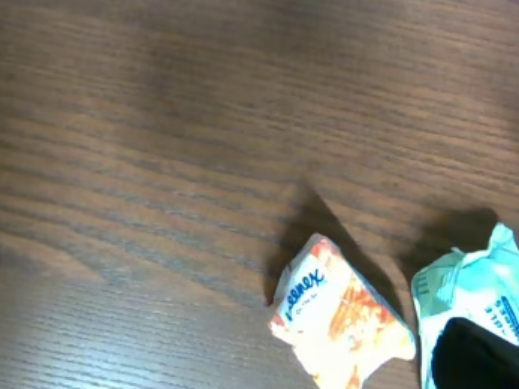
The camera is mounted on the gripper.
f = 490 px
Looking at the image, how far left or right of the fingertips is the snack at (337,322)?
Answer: 0.061 metres to the right
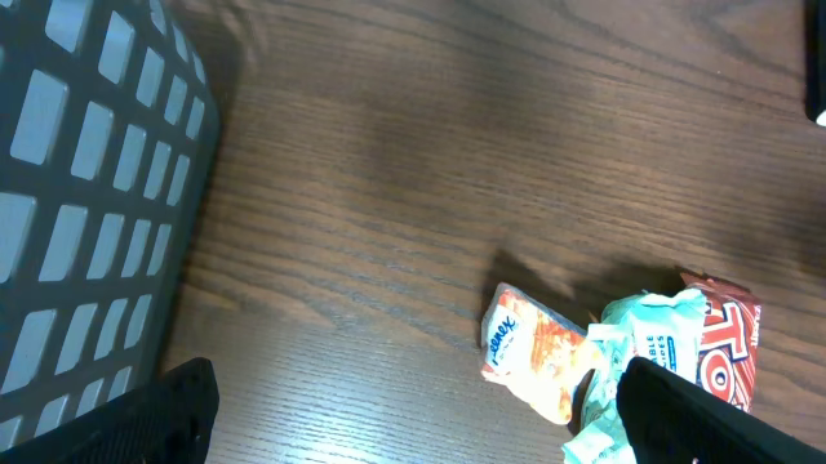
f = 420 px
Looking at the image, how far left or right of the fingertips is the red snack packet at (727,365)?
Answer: 0.180 metres to the right
